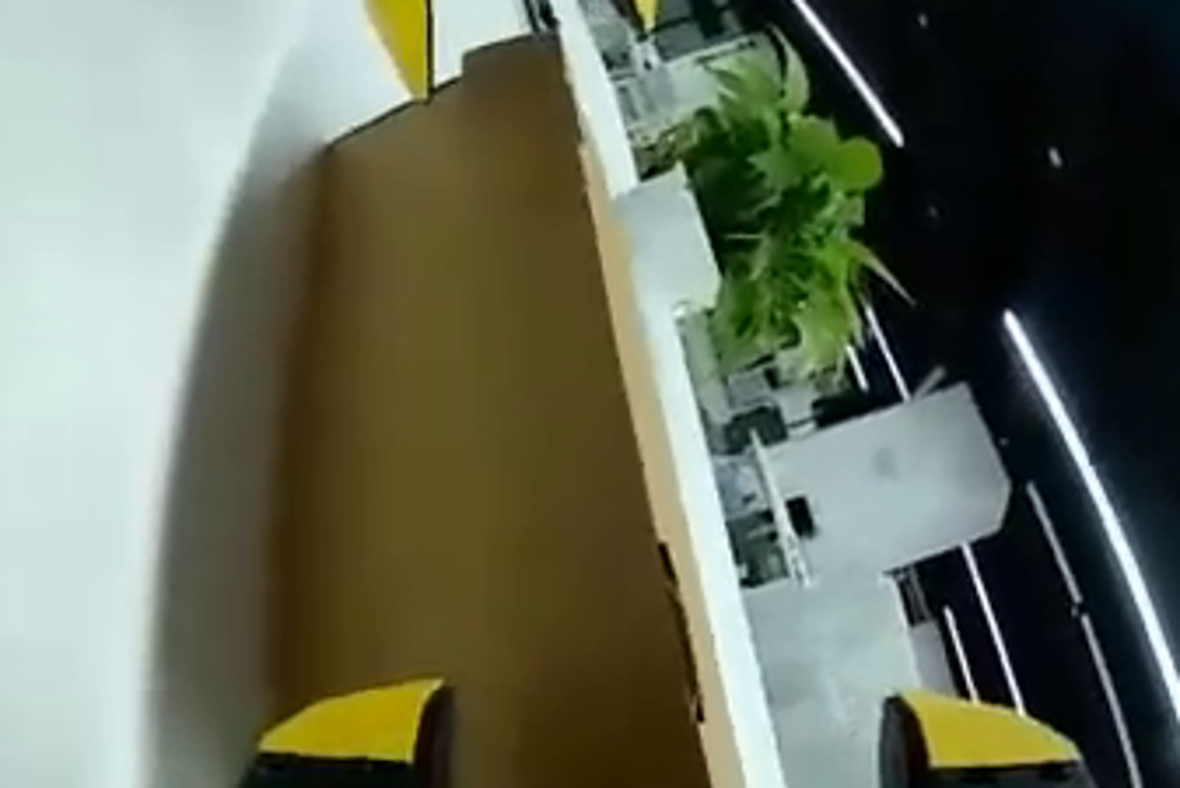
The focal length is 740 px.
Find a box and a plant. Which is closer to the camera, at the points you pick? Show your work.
Box: at (481, 474), depth ≈ 18.0 cm
Plant: at (782, 180), depth ≈ 73.5 cm
Compare the depths: 18.0 < 73.5
Closer to the camera: box
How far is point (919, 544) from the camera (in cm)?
538.7
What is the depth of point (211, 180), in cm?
20.7
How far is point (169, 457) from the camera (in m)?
0.16
